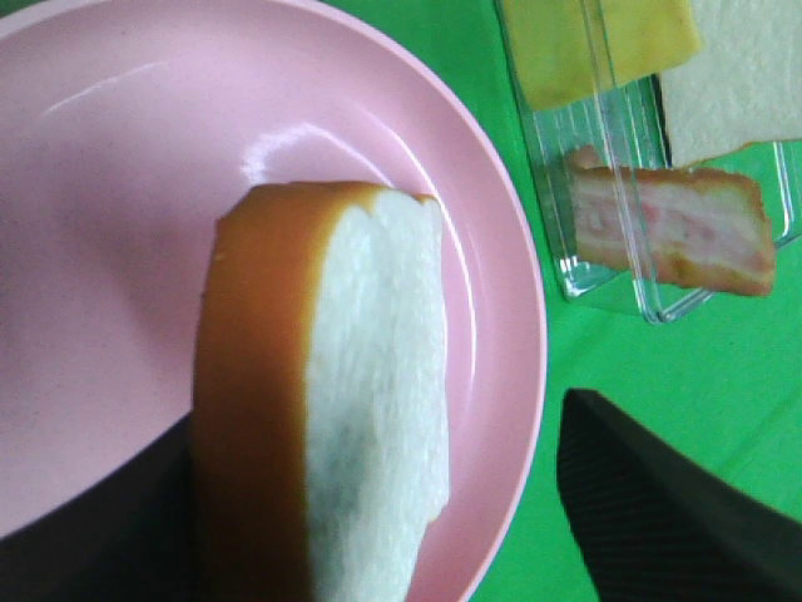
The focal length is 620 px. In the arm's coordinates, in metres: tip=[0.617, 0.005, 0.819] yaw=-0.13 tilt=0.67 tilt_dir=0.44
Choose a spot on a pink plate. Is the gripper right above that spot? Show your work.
Pink plate: pixel (145, 109)
Going straight down, the gripper lands at: (242, 370)
Offset right in the image ≈ -0.029 m
Offset up in the image ≈ 0.074 m
Image right, in the arm's axes = (cos(yaw), sin(yaw)) = (cos(-0.13), sin(-0.13)) = (0.992, -0.130)
Image up, in the arm's axes = (-sin(yaw), cos(yaw)) = (0.130, 0.992)
Move = offset right × image right + offset up × image up = -0.029 × (0.992, -0.130) + 0.074 × (0.130, 0.992) = (-0.019, 0.077) m
Goal = tip + move = (0.617, 0.005) + (-0.019, 0.077) = (0.598, 0.082) m
Distance to move = √((-0.019)² + 0.077²) = 0.079 m
Lined up (within 0.02 m)? 0.079 ≥ 0.02, so no
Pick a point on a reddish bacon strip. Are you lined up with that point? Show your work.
Reddish bacon strip: pixel (708, 226)
Going straight down, the gripper lands at: (242, 370)
Offset right in the image ≈ 0.134 m
Offset up in the image ≈ 0.047 m
Image right, in the arm's axes = (cos(yaw), sin(yaw)) = (cos(-0.13), sin(-0.13)) = (0.992, -0.130)
Image up, in the arm's axes = (-sin(yaw), cos(yaw)) = (0.130, 0.992)
Move = offset right × image right + offset up × image up = 0.134 × (0.992, -0.130) + 0.047 × (0.130, 0.992) = (0.139, 0.029) m
Goal = tip + move = (0.617, 0.005) + (0.139, 0.029) = (0.756, 0.034) m
Distance to move = √(0.139² + 0.029²) = 0.142 m
Lined up (within 0.02 m)? 0.142 ≥ 0.02, so no
